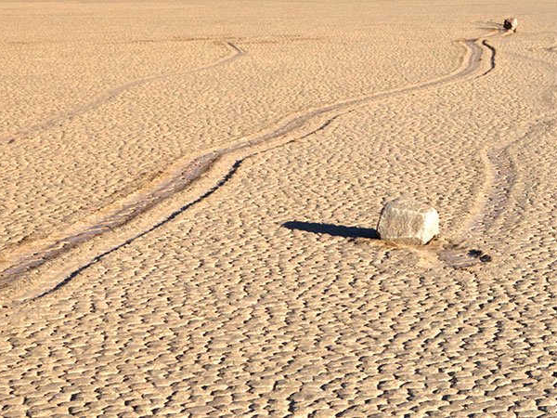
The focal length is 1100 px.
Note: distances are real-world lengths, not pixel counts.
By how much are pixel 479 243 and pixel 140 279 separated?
178 cm

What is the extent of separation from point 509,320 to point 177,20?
17332 millimetres

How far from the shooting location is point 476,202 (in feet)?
21.4

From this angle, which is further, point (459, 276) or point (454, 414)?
point (459, 276)

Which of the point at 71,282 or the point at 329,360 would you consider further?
the point at 71,282

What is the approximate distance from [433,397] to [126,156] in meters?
4.55

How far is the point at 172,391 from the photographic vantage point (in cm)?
377

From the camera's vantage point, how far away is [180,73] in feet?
41.5

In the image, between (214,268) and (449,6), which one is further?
(449,6)

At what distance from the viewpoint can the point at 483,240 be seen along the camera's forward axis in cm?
570

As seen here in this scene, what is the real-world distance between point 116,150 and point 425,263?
342cm

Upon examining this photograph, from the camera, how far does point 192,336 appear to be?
430 cm

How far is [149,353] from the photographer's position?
4.12 m

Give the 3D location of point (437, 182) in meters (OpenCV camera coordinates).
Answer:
(1.02, -0.17, 7.06)

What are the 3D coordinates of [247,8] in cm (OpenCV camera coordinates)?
(-71, -458, 2505)

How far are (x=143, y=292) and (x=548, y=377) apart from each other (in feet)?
5.97

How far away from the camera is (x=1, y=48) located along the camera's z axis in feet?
50.3

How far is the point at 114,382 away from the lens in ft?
12.6

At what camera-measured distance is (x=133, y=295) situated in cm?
478

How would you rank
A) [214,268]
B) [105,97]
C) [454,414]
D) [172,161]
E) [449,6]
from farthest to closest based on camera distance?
[449,6] → [105,97] → [172,161] → [214,268] → [454,414]

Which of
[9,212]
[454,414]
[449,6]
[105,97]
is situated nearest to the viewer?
[454,414]

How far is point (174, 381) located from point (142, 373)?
5.4 inches

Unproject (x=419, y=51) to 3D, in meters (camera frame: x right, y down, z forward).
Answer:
(1.91, -2.14, 15.01)
